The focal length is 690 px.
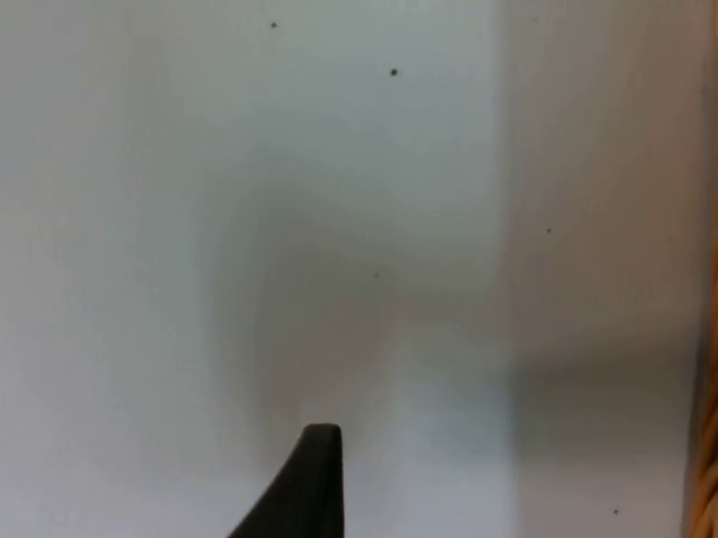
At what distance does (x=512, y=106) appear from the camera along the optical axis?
133mm

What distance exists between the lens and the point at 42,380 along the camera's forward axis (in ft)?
0.402

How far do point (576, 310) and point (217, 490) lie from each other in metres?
0.081

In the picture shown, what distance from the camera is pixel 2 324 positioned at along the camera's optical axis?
0.119 meters

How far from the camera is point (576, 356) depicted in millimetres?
146

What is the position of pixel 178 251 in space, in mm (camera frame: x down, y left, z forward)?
(-3, 32, 124)

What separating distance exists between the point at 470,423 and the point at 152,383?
0.064m

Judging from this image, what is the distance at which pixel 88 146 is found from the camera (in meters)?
0.117

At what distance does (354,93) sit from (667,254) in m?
0.075

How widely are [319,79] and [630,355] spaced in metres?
0.088

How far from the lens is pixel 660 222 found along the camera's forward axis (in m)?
0.145

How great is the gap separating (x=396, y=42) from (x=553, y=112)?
1.34 inches

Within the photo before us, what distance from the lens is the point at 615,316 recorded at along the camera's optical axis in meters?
0.146

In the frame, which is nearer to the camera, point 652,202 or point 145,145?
point 145,145

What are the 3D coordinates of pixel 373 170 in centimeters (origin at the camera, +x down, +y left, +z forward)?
(-1.8, -0.3, 12.9)

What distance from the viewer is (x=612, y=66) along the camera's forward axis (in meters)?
0.136

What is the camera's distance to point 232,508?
5.31 inches

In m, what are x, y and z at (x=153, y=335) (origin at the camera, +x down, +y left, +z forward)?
(0.012, 0.037, 0.125)

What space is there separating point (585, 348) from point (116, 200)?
0.098m

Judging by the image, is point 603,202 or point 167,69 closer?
point 167,69

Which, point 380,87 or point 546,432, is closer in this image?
point 380,87
